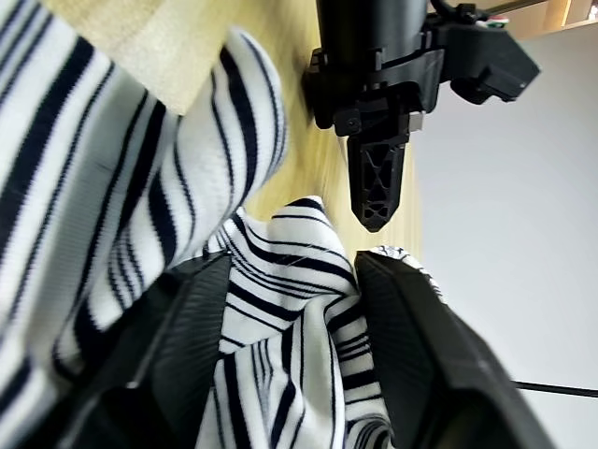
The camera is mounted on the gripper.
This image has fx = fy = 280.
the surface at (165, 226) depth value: 7 cm
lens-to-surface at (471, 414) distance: 5 cm
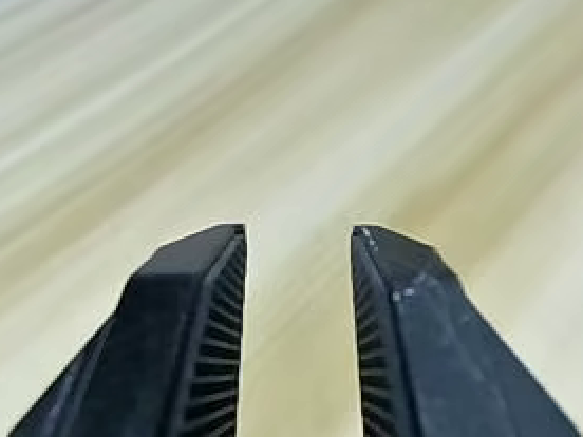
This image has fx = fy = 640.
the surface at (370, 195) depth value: 24 cm
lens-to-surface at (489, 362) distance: 6 cm
